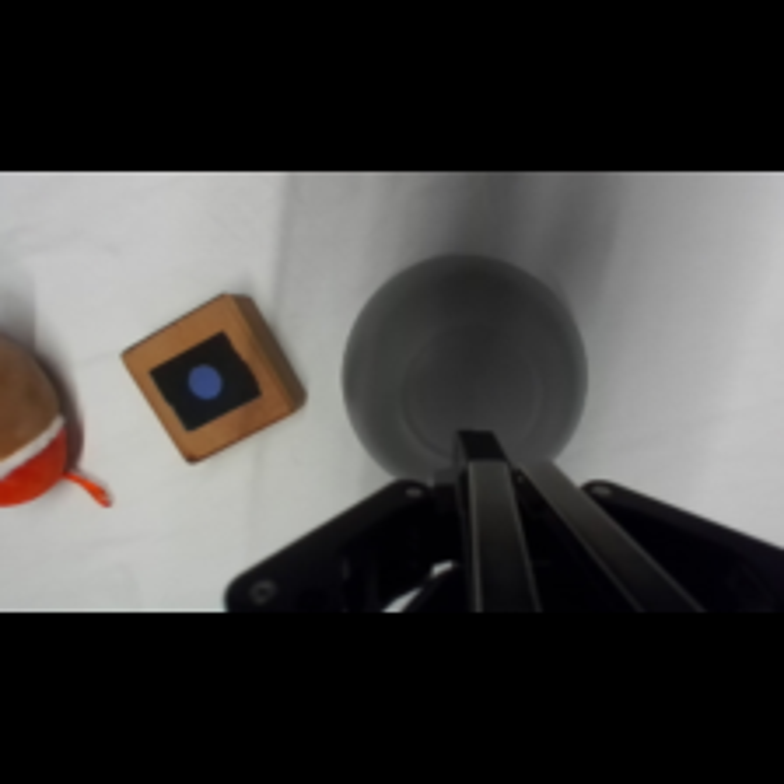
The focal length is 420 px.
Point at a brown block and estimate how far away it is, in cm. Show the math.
Pixel: (190, 372)
Endpoints: (182, 318), (247, 434)
Size in the image = √((247 - 182)² + (434 - 318)²) = 133 px
Real size ≈ 8.8 cm
Distance from the camera = focal length × real size / size in the image = 420 × 8.8 / 133 = 27.8 cm
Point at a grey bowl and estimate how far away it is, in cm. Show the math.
Pixel: (453, 344)
Endpoints: (346, 381), (581, 346)
Size in the image = √((581 - 346)² + (381 - 346)²) = 238 px
Real size ≈ 15.1 cm
Distance from the camera = focal length × real size / size in the image = 420 × 15.1 / 238 = 26.6 cm
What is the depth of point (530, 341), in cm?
25.0
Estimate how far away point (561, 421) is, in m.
0.26
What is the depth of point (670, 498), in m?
0.33
